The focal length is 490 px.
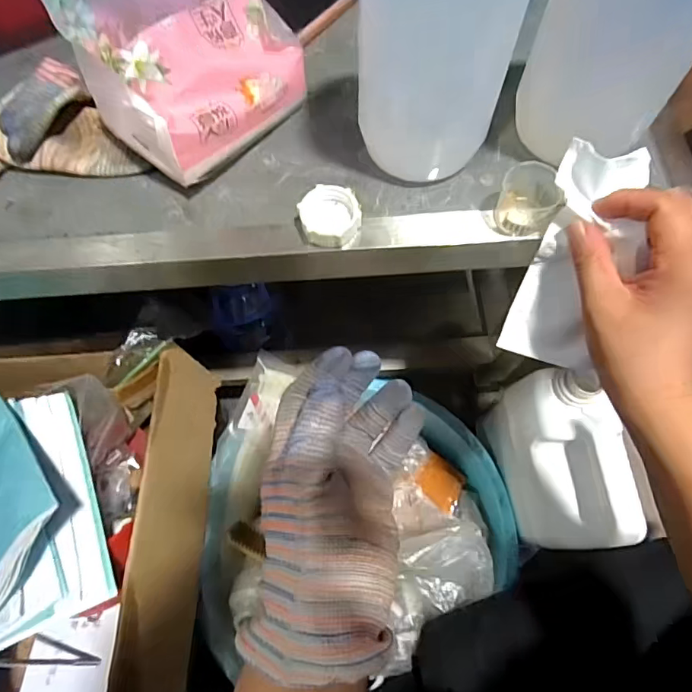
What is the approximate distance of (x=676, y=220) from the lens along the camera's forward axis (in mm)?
261

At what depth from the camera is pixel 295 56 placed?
331 millimetres

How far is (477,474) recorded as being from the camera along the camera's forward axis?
1.913ft

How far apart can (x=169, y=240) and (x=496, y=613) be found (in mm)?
442

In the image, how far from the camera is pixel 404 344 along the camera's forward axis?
2.495ft

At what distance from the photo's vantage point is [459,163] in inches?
13.48

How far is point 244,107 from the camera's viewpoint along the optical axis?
0.316 meters

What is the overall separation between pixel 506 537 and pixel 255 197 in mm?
452

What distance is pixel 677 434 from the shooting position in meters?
0.273

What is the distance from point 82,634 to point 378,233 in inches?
19.20

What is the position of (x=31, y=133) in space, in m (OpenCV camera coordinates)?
(-0.215, -0.145, 0.334)

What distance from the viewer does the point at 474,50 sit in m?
0.256

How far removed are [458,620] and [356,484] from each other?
0.297m

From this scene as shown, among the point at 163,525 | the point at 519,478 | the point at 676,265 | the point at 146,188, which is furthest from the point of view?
the point at 519,478

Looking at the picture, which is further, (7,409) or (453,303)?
(453,303)

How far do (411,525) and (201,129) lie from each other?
0.457 metres

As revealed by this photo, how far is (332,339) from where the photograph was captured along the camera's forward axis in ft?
2.486

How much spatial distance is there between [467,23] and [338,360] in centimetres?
18.9

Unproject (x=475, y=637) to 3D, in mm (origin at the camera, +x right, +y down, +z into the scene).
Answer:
(123, 276, 463)

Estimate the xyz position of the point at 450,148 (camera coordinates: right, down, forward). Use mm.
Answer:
(71, -134, 331)

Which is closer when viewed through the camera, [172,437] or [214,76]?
[214,76]

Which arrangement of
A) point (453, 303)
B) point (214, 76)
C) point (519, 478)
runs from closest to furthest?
point (214, 76), point (519, 478), point (453, 303)

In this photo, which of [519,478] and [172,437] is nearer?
[172,437]
